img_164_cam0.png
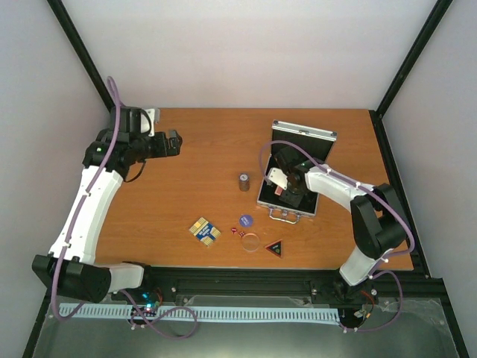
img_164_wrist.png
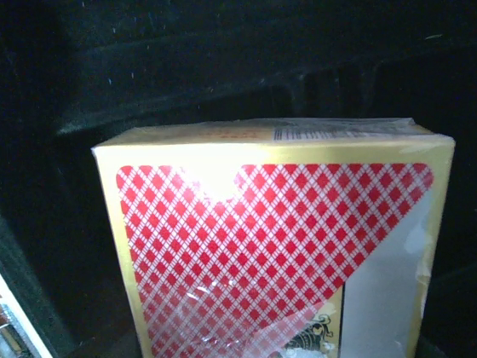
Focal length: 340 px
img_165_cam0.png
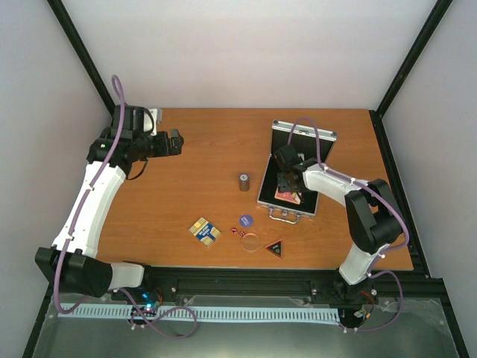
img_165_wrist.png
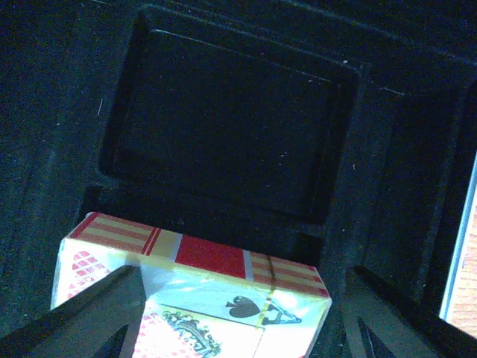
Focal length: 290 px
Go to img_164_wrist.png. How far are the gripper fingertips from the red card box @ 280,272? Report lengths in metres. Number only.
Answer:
0.036
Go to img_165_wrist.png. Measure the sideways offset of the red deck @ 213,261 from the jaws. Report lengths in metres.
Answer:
0.010 left
